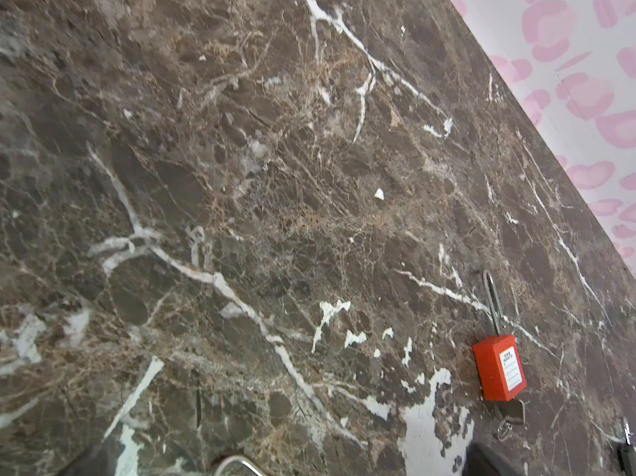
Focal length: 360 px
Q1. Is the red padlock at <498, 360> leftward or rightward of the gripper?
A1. Right.

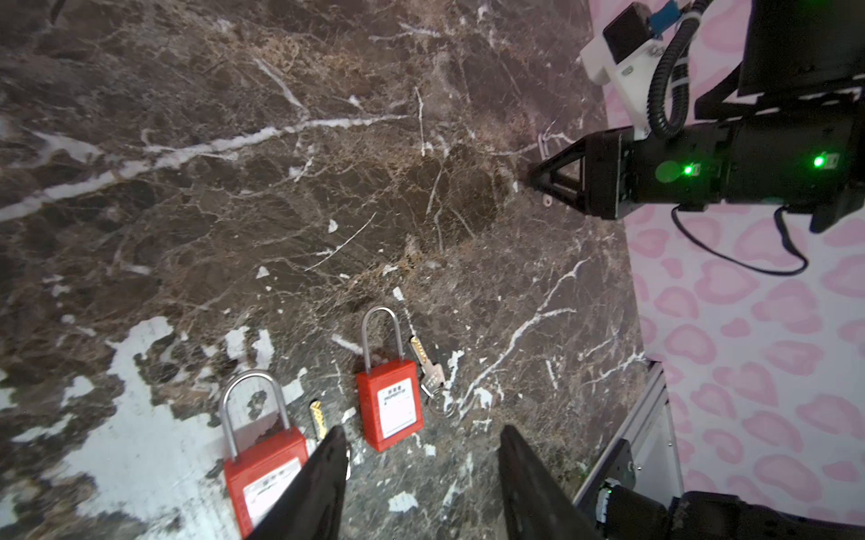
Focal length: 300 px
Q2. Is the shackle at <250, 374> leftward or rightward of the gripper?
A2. Left.

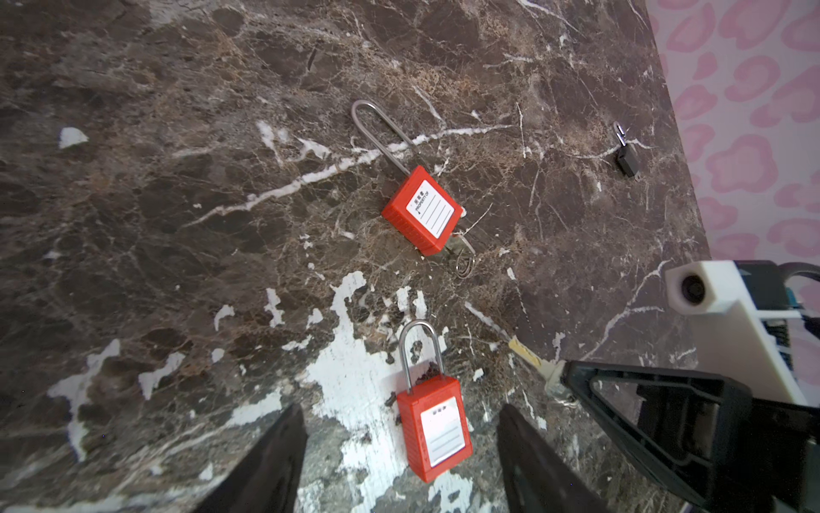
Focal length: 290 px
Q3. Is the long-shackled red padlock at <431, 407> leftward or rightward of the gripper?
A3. Right.

